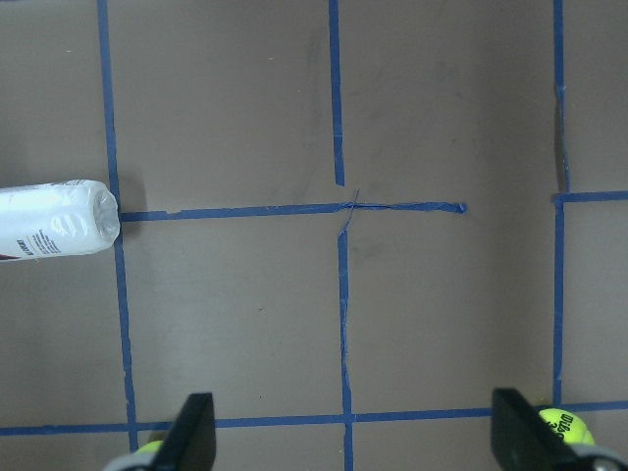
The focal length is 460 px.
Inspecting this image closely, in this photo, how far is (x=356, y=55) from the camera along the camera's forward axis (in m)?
0.479

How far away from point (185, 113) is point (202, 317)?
0.727ft

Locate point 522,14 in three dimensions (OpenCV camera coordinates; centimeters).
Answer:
(21.7, -23.4, 47.5)

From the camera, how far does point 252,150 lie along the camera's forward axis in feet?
1.600

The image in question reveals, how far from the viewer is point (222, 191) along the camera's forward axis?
0.491 meters

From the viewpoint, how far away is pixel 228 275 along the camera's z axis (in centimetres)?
49.9

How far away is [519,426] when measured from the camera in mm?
124

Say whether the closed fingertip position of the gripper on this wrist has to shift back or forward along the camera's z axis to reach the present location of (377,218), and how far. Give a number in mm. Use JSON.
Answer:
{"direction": "forward", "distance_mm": 334}

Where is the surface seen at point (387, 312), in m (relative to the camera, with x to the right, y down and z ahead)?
(0.079, 0.083, 0.503)

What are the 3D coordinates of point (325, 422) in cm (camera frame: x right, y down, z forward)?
(1.1, 20.9, 51.4)

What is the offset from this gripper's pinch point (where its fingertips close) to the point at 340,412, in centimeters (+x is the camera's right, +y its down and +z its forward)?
(1.6, 14.0, 35.3)

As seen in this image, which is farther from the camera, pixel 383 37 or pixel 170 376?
pixel 170 376

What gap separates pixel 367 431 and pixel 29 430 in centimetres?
38.4

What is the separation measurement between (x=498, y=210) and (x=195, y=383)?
0.385 meters

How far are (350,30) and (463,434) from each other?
460 millimetres

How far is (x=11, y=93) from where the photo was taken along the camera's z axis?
48.2 centimetres

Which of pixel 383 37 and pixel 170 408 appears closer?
pixel 383 37

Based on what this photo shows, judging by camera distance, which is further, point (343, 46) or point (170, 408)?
point (170, 408)

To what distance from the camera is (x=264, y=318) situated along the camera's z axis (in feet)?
1.652

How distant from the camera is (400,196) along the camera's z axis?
49.2 centimetres

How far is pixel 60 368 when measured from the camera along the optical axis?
508mm

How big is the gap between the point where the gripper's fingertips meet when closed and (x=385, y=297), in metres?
0.347

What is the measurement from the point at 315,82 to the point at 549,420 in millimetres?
437

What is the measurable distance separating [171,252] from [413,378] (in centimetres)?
30.2

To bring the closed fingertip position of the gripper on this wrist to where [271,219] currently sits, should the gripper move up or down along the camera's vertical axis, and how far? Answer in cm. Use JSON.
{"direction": "up", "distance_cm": 7.7}
